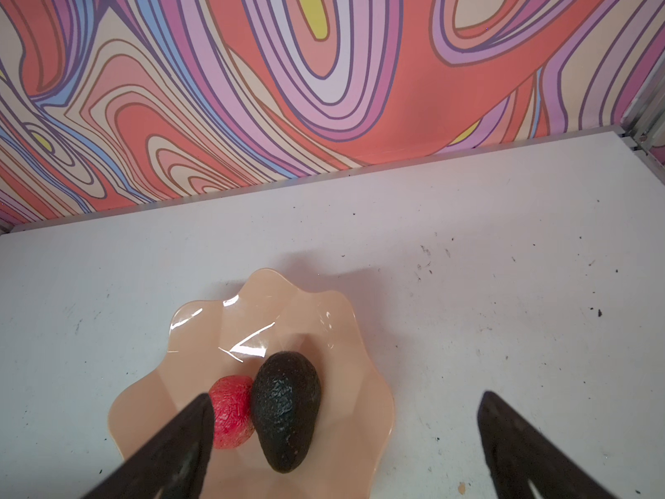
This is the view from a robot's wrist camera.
Q1. Estimate depth: point (396, 129). A rough figure will do.
A1. Approximately 0.44 meters

Q2. Estimate how far from the lens point (552, 218) is. A rough figure will do.
A2. Approximately 0.34 meters

Q3. Depth reading at point (285, 208)? A rough figure will do.
A3. Approximately 0.45 meters

Q4. What distance separates point (218, 259) from the camera? A rough figure will do.
A4. Approximately 0.43 meters

Q5. What depth would a depth sensor at the camera report for point (316, 250)? A rough figure will do.
A5. Approximately 0.40 meters

Q6. Point (183, 290) — depth? A rough figure will do.
A6. Approximately 0.41 meters

Q7. what is distance of point (414, 83) to the camera
A rough figure will do.
A7. Approximately 0.39 meters

